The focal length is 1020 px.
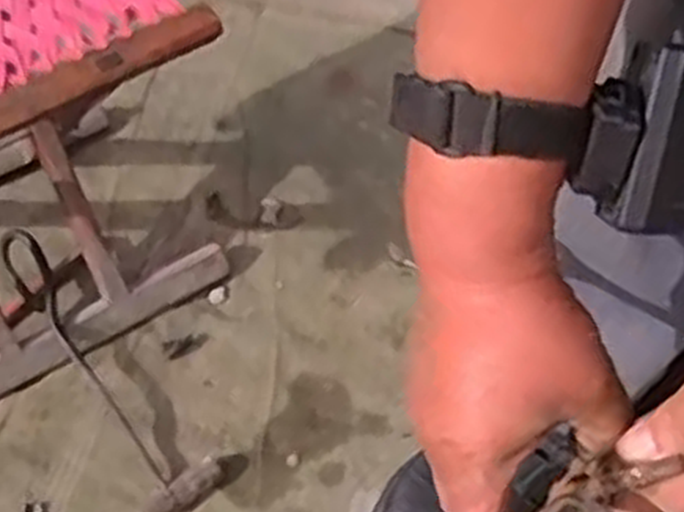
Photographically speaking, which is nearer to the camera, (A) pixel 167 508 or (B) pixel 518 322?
(B) pixel 518 322

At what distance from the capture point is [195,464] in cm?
81.7

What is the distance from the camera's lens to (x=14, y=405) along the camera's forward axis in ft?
2.772

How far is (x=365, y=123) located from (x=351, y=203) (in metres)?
0.091

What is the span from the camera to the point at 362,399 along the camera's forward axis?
0.871m

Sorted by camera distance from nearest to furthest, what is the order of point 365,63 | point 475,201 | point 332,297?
point 475,201
point 332,297
point 365,63

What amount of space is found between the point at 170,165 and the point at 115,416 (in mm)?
309

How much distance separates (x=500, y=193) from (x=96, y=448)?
1.768 ft

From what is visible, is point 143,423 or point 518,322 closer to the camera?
point 518,322

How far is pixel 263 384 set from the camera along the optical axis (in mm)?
873

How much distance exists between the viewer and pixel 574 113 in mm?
388

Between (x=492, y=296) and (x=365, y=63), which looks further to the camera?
(x=365, y=63)

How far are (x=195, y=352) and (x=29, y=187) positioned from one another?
0.912 feet

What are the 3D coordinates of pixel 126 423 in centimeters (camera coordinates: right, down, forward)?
(-18.2, 14.1, 83.9)

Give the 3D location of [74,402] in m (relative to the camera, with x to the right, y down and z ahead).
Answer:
(-0.229, 0.126, 0.849)

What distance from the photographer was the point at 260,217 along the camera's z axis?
1033mm

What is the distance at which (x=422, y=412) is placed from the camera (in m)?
0.422

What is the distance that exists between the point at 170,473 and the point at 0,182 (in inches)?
14.47

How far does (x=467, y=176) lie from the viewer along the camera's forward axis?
388 millimetres

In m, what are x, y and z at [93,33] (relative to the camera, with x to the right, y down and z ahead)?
(-0.175, -0.156, 0.718)

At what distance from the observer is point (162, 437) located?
83.6cm

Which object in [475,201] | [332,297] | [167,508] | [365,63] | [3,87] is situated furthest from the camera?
[365,63]

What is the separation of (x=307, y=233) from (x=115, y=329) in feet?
0.780
